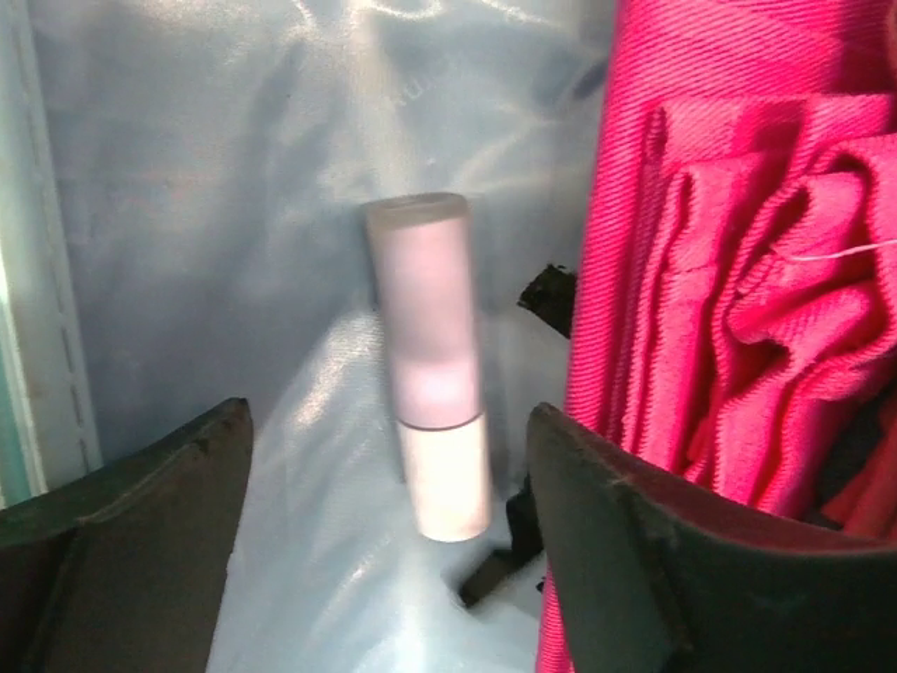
What gripper opening do I need for the frosted lilac tube? Don't use digits.

One inch

What's the end-to-end length of the frosted lilac tube? Don't use digits.

Five inches

